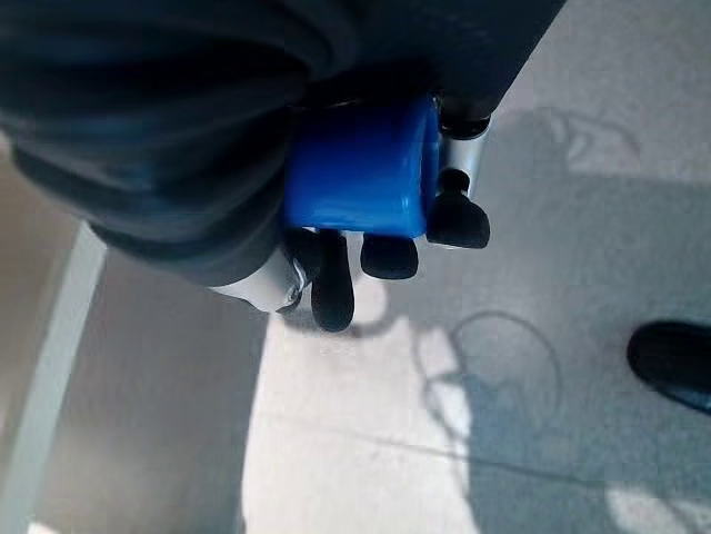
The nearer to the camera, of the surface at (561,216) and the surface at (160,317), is the surface at (561,216).
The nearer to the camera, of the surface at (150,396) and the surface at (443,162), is the surface at (443,162).
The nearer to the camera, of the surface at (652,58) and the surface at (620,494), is the surface at (620,494).
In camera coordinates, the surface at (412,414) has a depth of 41.5 centimeters.
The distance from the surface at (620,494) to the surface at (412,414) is 20.3 centimeters.
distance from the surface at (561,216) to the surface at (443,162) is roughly 33.3 centimeters
